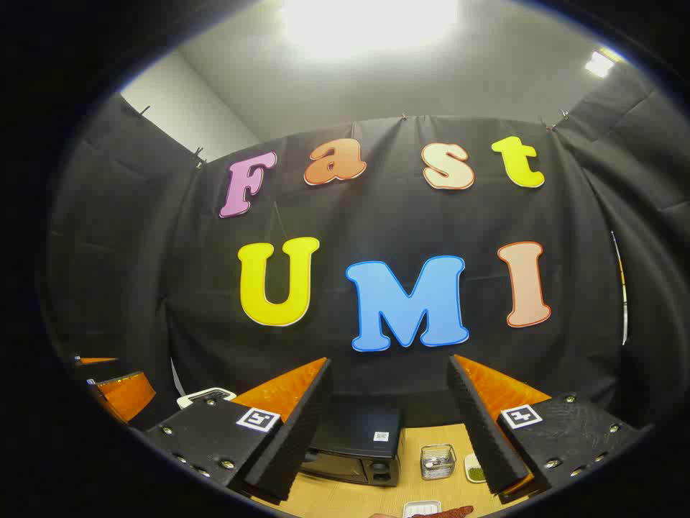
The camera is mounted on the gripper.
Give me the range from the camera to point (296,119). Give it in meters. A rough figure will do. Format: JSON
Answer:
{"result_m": 1.70}
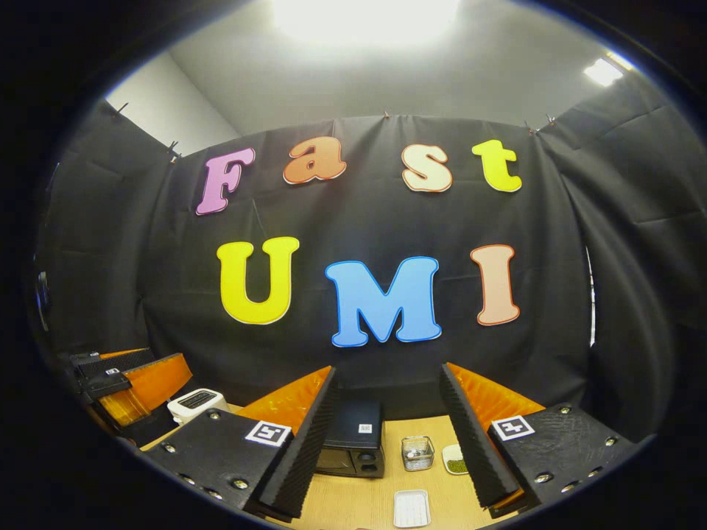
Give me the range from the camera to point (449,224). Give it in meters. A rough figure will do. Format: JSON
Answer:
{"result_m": 0.70}
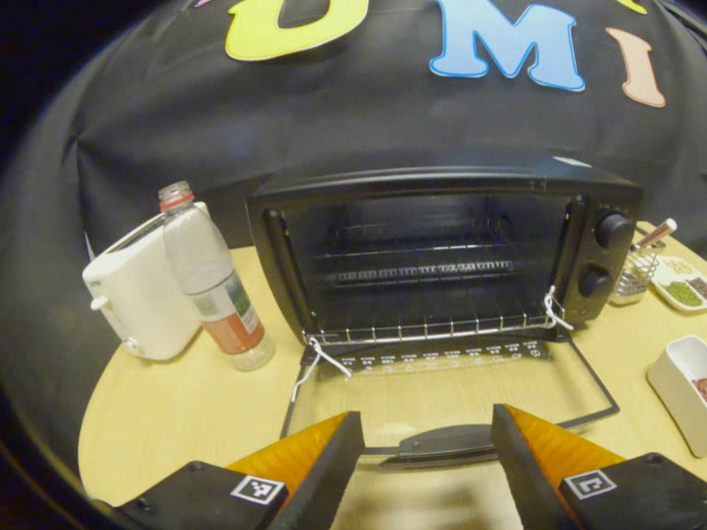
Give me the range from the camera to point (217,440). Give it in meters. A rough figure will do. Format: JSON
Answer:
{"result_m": 0.23}
